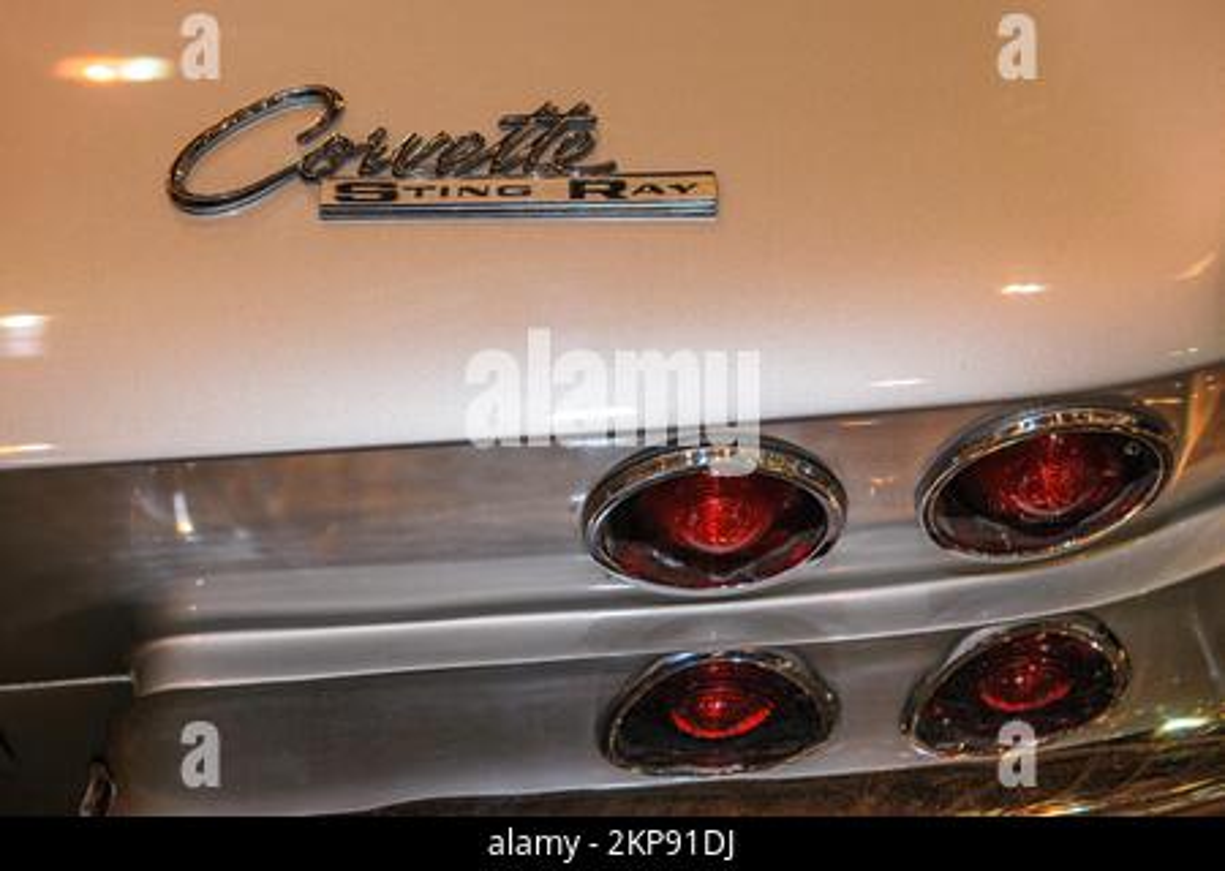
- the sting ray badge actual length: 25cm
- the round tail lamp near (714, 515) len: 12cm
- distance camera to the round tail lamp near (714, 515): 112cm
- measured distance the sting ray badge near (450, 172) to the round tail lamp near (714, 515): 20cm
